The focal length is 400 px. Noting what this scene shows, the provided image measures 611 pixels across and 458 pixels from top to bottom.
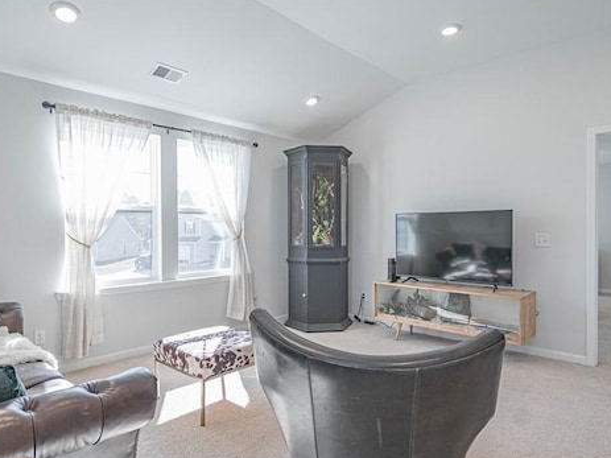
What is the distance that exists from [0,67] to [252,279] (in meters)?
2.92

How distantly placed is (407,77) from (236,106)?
186 centimetres

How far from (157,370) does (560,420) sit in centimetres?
268

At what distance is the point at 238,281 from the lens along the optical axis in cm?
443

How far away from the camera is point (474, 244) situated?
3.80 m

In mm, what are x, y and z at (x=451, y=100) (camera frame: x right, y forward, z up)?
(1532, 4286, 1331)

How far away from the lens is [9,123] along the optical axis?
9.79 ft

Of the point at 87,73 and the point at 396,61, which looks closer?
the point at 87,73

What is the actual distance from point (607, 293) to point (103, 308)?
26.3 ft

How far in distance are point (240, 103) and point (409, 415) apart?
368 centimetres

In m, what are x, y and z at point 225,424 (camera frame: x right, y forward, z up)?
(-0.49, 2.38, -1.20)

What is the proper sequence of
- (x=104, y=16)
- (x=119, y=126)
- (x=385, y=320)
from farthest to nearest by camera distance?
(x=385, y=320) → (x=119, y=126) → (x=104, y=16)

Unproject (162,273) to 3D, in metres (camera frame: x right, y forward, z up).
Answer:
(-1.41, 3.90, -0.45)

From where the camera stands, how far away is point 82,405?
1.18m

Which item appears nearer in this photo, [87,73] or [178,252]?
[87,73]

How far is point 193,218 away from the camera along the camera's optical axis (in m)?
4.24

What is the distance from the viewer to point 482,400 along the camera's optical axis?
117 cm

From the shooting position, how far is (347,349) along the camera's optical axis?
393cm

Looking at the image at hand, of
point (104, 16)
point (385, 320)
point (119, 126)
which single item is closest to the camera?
point (104, 16)

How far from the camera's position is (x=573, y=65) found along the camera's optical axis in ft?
11.7

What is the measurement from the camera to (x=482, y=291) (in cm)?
368

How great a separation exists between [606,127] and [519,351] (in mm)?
2098

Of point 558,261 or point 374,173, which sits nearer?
point 558,261
